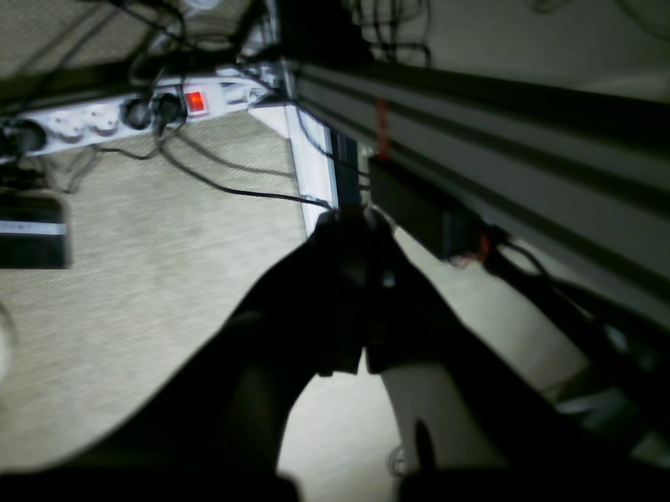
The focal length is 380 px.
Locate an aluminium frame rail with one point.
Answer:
(518, 139)

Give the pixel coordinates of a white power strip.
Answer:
(100, 118)

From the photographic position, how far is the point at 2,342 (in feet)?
2.047

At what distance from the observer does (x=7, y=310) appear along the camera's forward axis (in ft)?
2.065

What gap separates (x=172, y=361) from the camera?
2.560 ft

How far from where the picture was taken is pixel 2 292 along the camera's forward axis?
615 millimetres

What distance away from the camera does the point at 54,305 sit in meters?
0.651

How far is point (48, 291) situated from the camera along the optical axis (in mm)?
638
